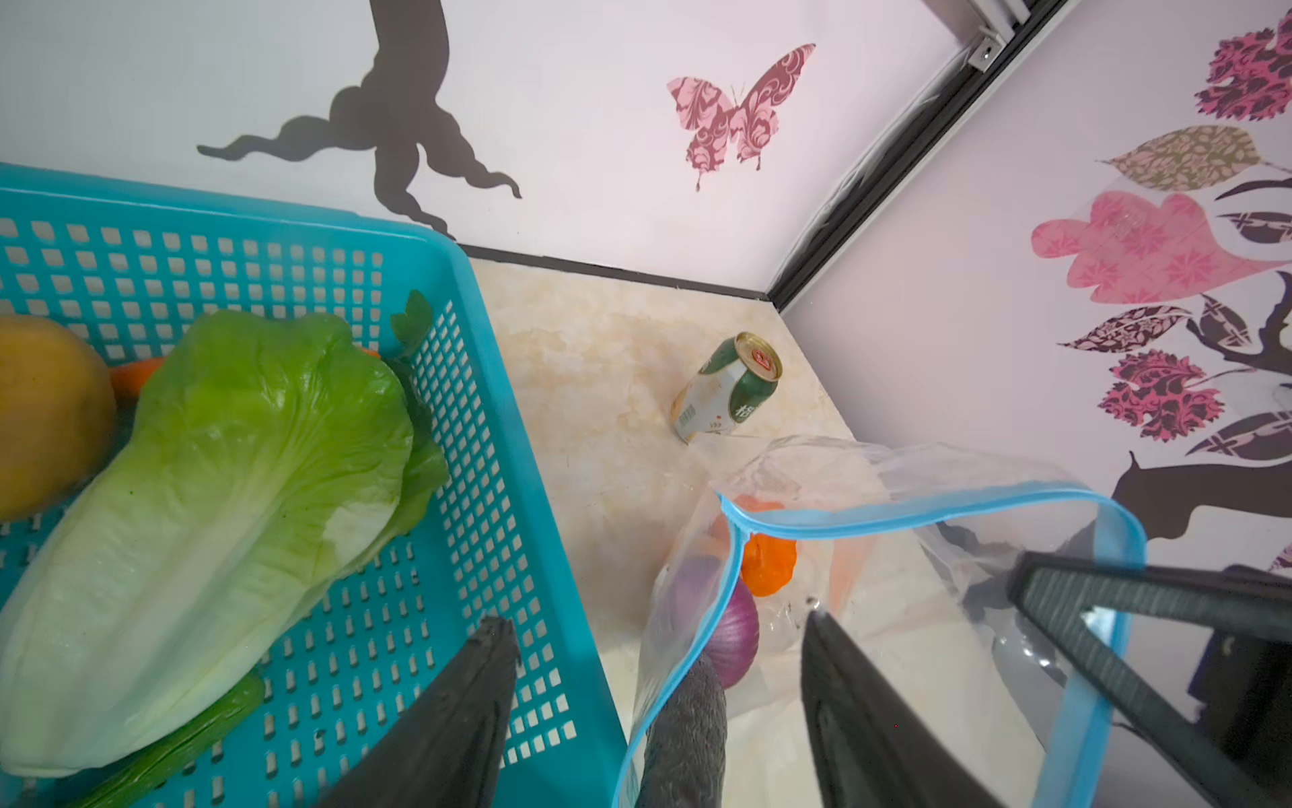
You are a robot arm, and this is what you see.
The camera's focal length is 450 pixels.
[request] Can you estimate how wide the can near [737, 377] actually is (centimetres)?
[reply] I'd estimate 6 centimetres.
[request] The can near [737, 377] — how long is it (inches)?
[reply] About 5 inches.
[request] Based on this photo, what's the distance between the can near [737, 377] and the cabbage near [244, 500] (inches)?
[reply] Close to 13 inches.
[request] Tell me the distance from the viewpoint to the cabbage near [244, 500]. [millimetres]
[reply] Approximately 190 millimetres.
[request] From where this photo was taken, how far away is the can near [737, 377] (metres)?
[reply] It's about 0.40 metres away.
